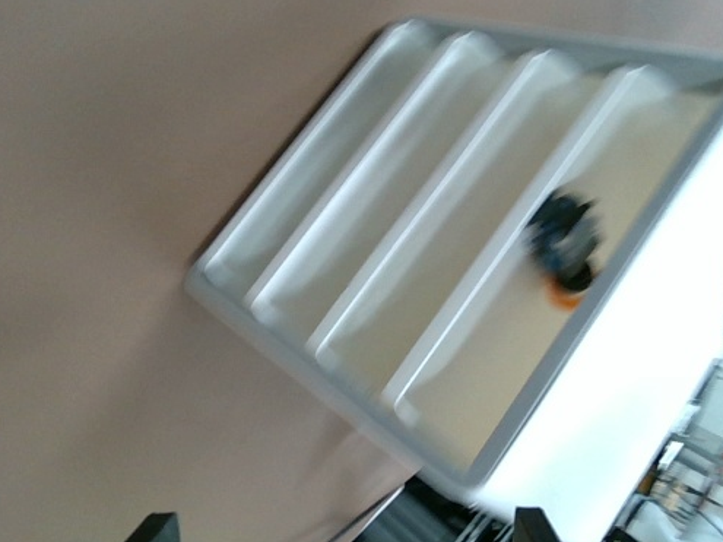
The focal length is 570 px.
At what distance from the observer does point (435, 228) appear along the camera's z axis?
368mm

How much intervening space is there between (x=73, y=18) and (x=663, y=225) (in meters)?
0.34

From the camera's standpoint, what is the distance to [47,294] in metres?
0.38

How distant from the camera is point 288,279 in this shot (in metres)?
0.40

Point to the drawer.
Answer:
(498, 345)

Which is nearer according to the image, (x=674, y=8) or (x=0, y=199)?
(x=0, y=199)

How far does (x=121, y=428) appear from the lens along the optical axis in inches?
17.81

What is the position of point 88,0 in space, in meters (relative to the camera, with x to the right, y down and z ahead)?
(-0.155, -0.153, 0.336)

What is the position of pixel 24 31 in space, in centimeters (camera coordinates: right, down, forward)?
(-18.2, -12.9, 32.0)

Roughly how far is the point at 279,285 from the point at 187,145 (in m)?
0.12

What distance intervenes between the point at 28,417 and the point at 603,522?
475 millimetres

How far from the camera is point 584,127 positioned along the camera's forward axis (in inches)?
13.03

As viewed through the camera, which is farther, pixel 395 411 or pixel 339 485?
pixel 339 485

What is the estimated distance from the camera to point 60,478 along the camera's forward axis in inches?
16.93

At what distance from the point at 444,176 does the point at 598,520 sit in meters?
0.33

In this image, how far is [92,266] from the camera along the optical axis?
39.1 centimetres

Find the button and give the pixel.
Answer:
(564,240)

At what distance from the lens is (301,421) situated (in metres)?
0.60

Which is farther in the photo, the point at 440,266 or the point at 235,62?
the point at 235,62
